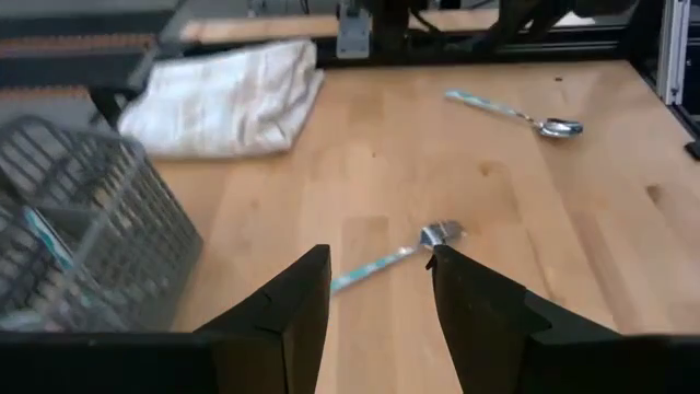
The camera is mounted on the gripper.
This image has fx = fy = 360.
<question>Is the spot at (496, 317) nearer to the camera than the spot at (206, 276), or the other way round?</question>
<answer>the spot at (496, 317)</answer>
<question>Is the spot at (371, 85) nearer to the camera than the spot at (186, 173), or the other way round?</question>
<answer>the spot at (186, 173)</answer>
<question>Is the spot at (195, 120) nearer to the camera than the spot at (128, 61), or the other way round?</question>
<answer>the spot at (195, 120)</answer>
<question>What's the depth to the spot at (42, 106)?</question>
<answer>about 1.875 m</answer>
